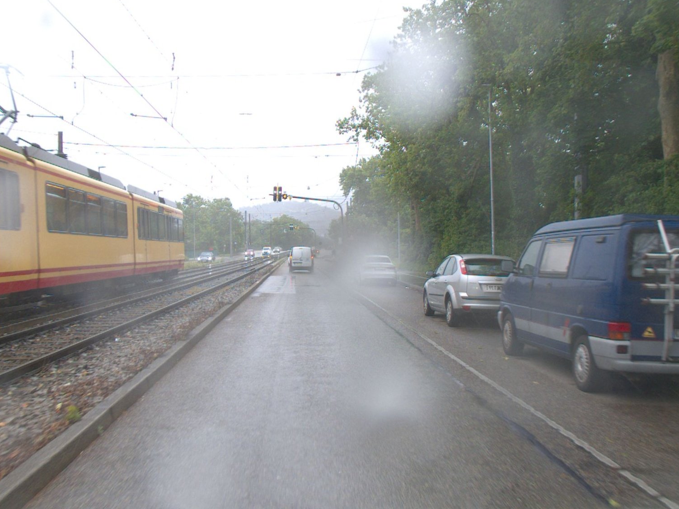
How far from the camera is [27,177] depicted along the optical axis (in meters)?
15.5

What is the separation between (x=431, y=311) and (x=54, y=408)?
12.3 meters

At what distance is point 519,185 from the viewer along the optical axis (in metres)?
31.2

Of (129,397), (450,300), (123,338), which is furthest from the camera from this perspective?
(450,300)

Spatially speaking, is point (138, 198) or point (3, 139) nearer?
point (3, 139)

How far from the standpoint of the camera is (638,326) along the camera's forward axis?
7.30 m

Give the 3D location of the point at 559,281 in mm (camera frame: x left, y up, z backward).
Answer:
(-2846, -329, -9550)

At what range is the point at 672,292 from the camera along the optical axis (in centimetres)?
768

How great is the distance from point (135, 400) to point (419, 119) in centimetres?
3464

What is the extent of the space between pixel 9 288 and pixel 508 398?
429 inches

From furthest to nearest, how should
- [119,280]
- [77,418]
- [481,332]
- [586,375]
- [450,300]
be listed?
[119,280]
[450,300]
[481,332]
[586,375]
[77,418]

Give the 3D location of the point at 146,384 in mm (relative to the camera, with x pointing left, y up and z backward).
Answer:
(2096, -1342, -7845)

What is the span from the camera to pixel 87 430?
5.72 metres

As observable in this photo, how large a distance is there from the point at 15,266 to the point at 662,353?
12518 mm

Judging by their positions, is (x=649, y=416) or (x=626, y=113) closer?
(x=649, y=416)

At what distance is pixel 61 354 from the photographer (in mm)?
9909

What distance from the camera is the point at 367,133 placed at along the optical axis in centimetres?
5894

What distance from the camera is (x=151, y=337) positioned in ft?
40.3

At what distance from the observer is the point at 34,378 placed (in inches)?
329

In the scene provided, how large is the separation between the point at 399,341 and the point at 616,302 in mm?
5264

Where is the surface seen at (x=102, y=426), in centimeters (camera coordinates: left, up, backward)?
(197, -136, -601)

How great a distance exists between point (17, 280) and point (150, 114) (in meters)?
9.89

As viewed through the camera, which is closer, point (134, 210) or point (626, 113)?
point (626, 113)
